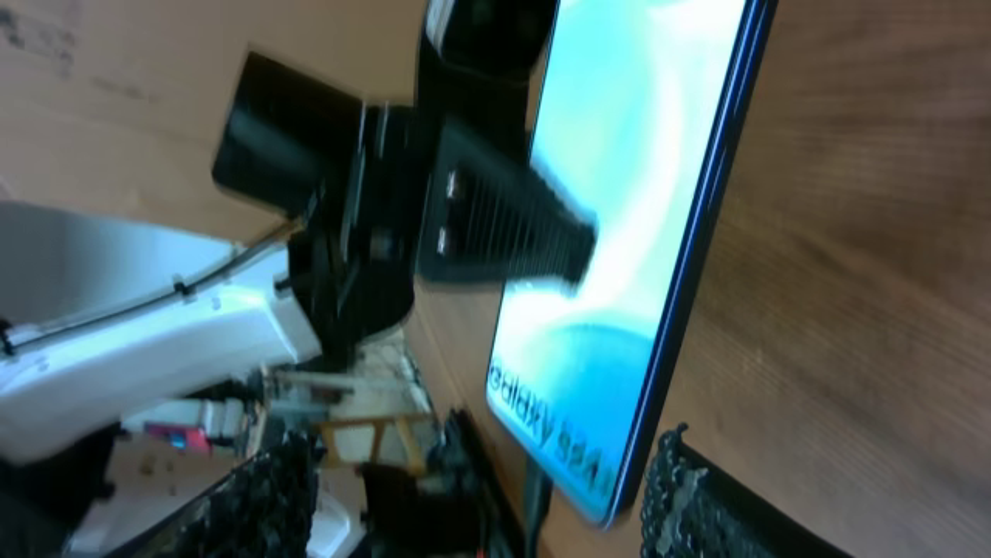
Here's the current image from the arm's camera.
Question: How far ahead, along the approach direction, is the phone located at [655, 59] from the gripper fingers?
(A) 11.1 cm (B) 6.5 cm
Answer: (B)

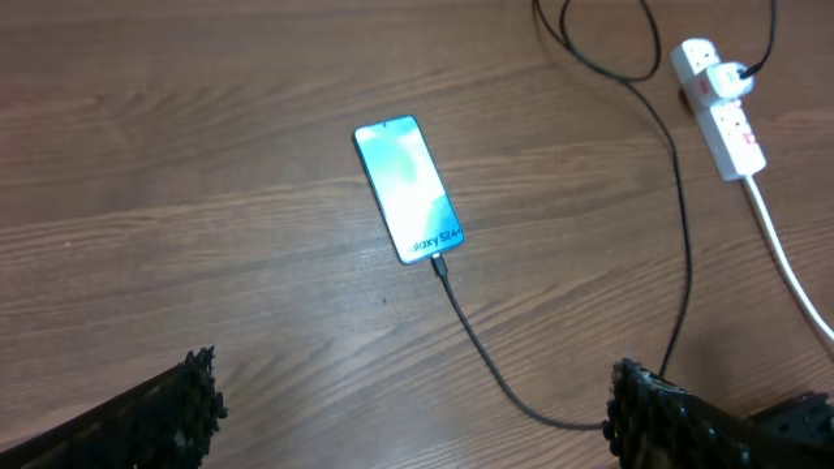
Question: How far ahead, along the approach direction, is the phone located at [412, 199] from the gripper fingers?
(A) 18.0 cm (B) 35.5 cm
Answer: (B)

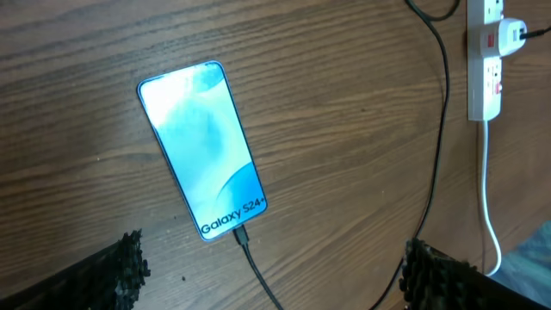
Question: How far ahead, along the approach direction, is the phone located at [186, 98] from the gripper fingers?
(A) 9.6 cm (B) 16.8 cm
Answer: (B)

